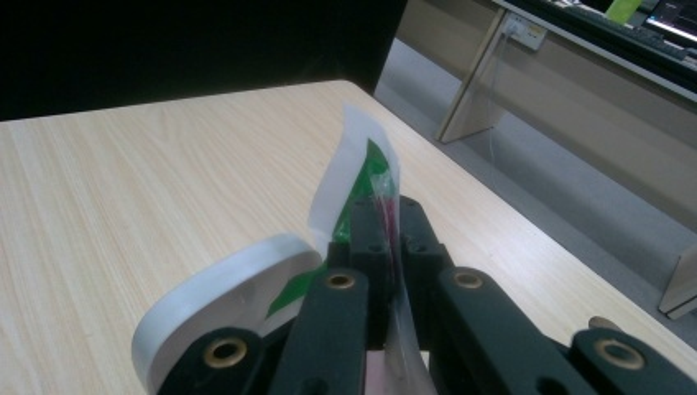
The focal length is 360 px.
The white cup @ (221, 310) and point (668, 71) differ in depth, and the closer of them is the white cup @ (221, 310).
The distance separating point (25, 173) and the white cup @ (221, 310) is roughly 35 centimetres.
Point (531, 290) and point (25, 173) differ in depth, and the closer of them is point (25, 173).
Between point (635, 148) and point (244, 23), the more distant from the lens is point (635, 148).
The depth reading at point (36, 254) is 28 centimetres.
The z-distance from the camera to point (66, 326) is 25 centimetres.
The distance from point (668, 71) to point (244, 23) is 113 centimetres.
